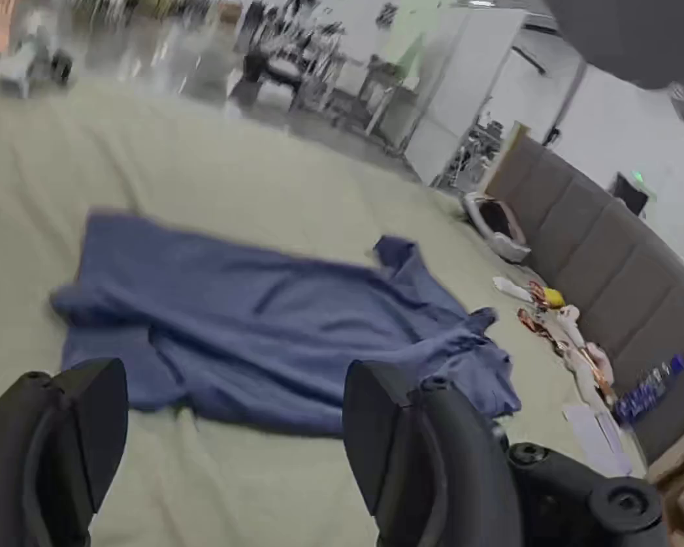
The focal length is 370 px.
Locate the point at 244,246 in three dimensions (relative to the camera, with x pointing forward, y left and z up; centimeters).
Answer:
(50.1, 13.4, 3.7)

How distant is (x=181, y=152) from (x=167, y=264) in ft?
1.108

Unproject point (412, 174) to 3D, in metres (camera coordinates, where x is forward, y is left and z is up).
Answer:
(3.490, -0.703, 0.916)

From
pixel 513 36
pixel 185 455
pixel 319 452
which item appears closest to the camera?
pixel 185 455

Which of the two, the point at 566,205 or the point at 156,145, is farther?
the point at 566,205

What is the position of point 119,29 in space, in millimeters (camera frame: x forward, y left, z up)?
(3452, 2771, 3177)

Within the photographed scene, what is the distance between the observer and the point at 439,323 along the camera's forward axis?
632mm

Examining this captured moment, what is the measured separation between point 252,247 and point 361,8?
619.3cm

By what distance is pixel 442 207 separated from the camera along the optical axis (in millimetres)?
1225

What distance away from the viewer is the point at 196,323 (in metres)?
0.349

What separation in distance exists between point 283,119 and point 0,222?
10.348ft

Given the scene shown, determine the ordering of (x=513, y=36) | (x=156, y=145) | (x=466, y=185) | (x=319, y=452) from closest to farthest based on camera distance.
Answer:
(x=319, y=452)
(x=156, y=145)
(x=513, y=36)
(x=466, y=185)

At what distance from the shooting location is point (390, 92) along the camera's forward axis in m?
4.153

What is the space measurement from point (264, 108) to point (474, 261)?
9.411ft

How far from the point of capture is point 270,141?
919 mm

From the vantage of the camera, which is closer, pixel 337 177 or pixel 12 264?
pixel 12 264

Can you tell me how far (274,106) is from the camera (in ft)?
10.854

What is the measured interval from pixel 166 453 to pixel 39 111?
647 mm

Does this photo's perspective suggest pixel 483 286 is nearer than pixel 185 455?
No

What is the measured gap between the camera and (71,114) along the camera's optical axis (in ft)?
1.740

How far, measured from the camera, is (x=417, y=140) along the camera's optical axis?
140.88 inches

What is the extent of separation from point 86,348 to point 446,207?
3.873 ft

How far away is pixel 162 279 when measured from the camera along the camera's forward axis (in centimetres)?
37.8
